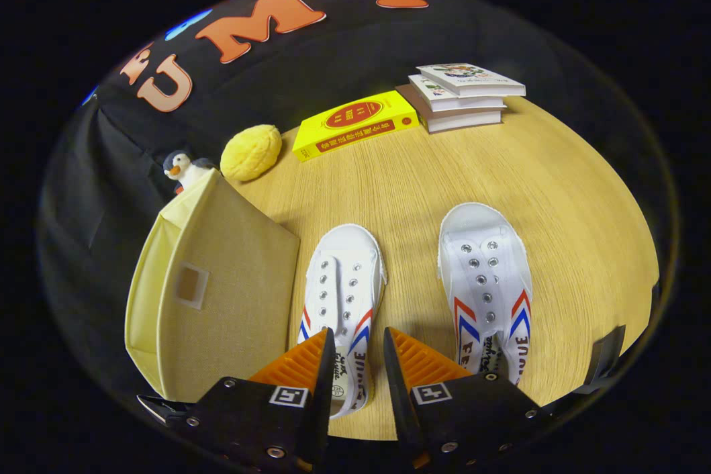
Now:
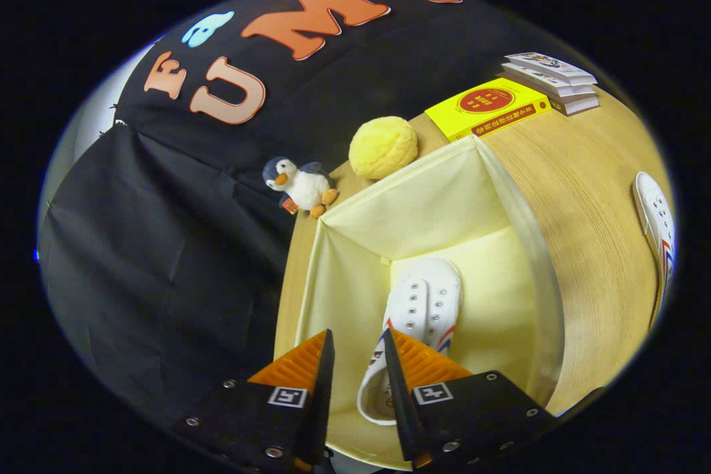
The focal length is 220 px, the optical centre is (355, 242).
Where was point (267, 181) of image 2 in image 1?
[165, 171]
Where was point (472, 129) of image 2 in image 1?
[317, 144]
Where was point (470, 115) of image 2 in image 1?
[327, 129]
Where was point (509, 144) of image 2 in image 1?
[342, 161]
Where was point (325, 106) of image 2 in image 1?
[235, 104]
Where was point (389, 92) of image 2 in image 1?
[290, 96]
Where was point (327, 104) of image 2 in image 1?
[236, 103]
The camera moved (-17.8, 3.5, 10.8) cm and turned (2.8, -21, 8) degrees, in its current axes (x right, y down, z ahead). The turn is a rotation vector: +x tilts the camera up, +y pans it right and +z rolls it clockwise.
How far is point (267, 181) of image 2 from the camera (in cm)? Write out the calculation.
Same point in image 1: (165, 171)
Lens distortion: too large to triangulate
Estimated depth ≈ 55.6 cm
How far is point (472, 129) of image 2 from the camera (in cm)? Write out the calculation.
Same point in image 1: (317, 144)
Lens distortion: too large to triangulate
Estimated depth ≈ 31.9 cm
